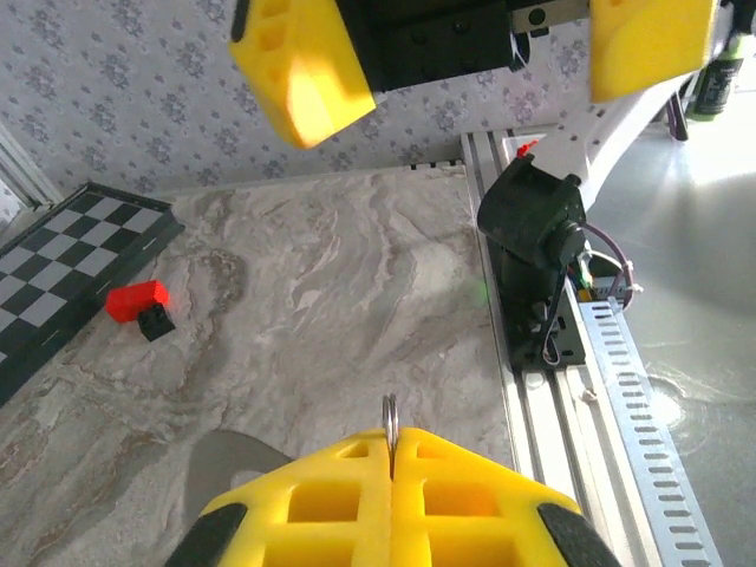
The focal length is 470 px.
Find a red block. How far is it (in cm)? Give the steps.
Position in the image: (126, 301)
Endpoints: (133, 284), (139, 312)
Apparent span = sqrt((139 - 133)**2 + (312 - 284)**2) = 29 px
Real span ~ 3.4 cm
Depth = focal length * real span / apparent span = 470 * 3.4 / 29 = 55.1 cm
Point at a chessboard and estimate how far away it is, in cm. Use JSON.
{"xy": [90, 245], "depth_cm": 59.3}
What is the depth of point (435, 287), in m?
0.523
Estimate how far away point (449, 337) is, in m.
0.477
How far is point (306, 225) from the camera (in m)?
0.623
